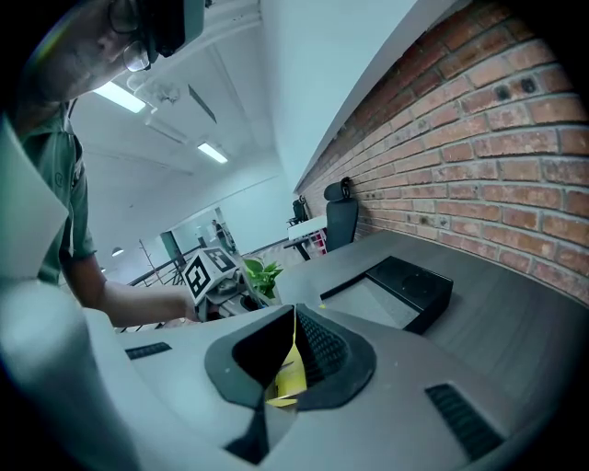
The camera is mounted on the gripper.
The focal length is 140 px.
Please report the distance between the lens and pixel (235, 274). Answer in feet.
0.8
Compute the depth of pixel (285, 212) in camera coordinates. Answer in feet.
14.0
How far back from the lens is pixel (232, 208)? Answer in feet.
13.3
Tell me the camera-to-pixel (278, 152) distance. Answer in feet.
10.9
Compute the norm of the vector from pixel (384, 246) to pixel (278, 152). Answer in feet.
12.0
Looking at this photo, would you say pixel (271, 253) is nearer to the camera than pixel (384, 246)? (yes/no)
no
